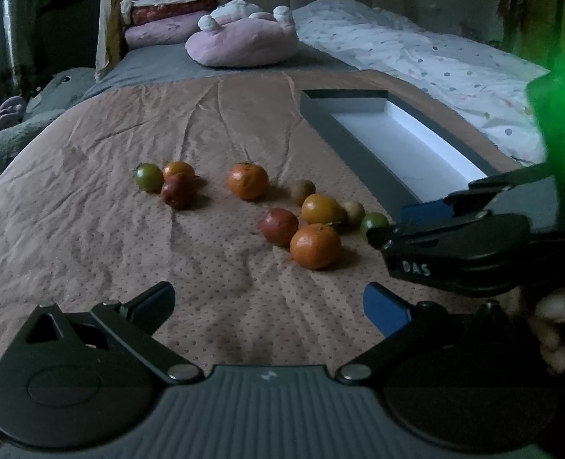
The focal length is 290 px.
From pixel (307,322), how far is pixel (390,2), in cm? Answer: about 244.5 cm
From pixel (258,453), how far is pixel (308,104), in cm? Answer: about 43.8 cm
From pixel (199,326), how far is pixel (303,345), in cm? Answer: about 6.6 cm
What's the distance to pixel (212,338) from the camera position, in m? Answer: about 0.168 m
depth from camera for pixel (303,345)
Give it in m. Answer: about 0.169 m
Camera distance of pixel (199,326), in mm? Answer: about 175 mm
